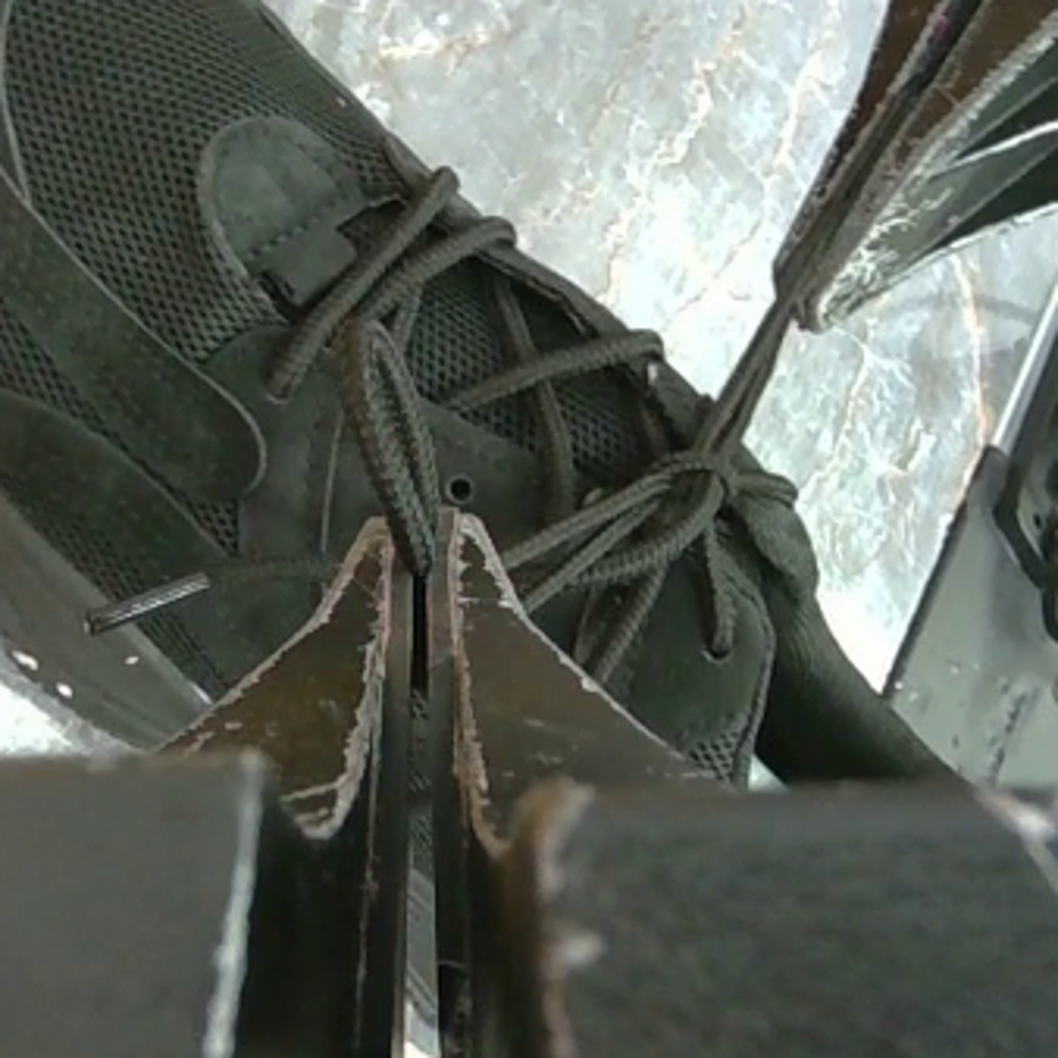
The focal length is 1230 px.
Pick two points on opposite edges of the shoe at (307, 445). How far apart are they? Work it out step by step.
Actual size ≈ 11.7 cm
Edges: (75, 709), (503, 223)
Apparent size = √((503 - 75)² + (709 - 223)²) = 648 px
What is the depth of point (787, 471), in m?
0.382
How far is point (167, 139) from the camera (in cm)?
18.8
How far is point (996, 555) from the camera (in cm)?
45.3
